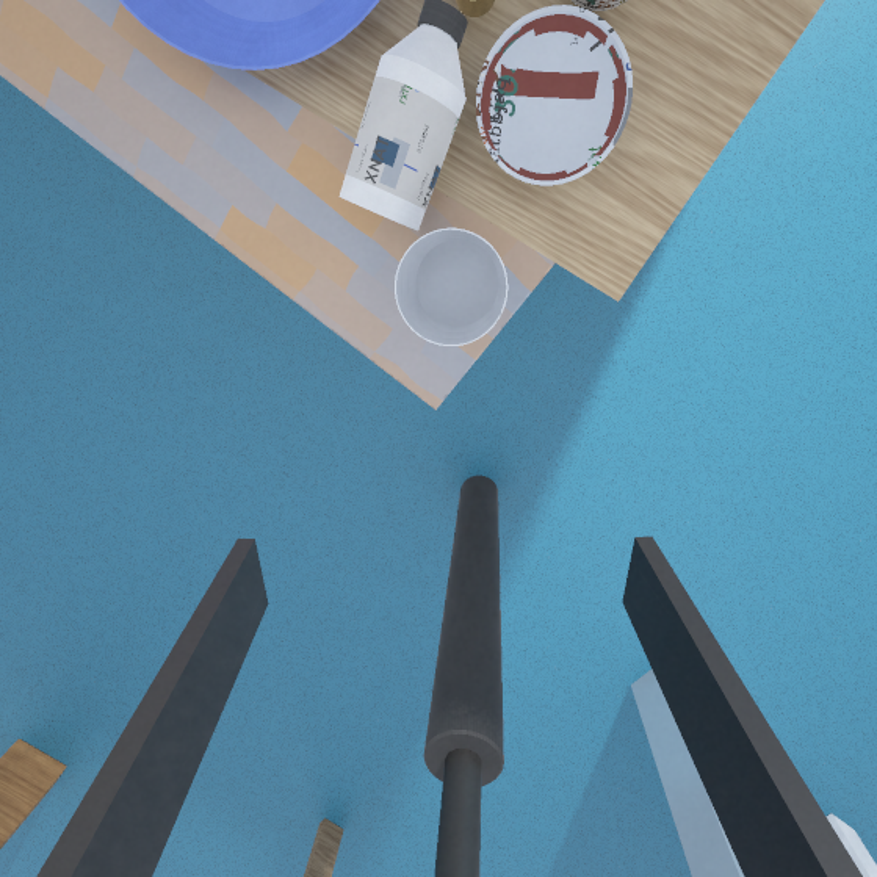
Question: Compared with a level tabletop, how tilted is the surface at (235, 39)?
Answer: 39 degrees.

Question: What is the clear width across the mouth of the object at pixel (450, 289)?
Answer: 75 millimetres.

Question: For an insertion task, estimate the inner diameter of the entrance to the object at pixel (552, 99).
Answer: 97 millimetres.

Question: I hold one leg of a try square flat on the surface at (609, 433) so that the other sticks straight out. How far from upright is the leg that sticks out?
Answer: 0 degrees.

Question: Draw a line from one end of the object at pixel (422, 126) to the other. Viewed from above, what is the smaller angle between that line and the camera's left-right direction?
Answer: 68 degrees.

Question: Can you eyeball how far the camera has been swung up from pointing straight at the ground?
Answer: 21 degrees.

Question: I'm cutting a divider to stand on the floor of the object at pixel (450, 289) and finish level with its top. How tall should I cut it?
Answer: 64 millimetres.

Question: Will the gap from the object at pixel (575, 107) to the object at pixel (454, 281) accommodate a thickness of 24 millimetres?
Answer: Yes.

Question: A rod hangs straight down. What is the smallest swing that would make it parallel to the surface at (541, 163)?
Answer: 58 degrees.

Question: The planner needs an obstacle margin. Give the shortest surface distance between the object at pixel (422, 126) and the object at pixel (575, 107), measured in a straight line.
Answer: 7 millimetres.

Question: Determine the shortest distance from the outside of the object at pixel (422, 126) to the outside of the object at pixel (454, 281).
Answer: 11 millimetres.

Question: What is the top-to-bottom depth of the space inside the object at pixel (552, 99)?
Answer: 23 millimetres.

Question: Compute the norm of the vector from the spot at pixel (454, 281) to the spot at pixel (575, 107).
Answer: 144 millimetres.

